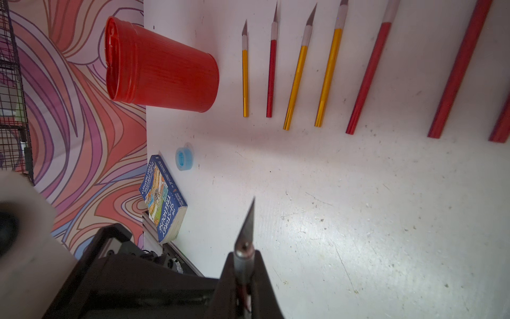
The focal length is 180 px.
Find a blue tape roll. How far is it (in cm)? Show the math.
Position in the image: (183, 158)
Edge pixels: (183, 147), (185, 170)
Apparent size = sqrt((185 - 183)**2 + (170 - 147)**2) = 23 px
True size ~ 5.0 cm
Depth = focal length * true size / apparent size = 180 * 5.0 / 23 = 39.1 cm
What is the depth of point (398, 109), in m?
0.162
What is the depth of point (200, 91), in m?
0.313
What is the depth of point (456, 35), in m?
0.136
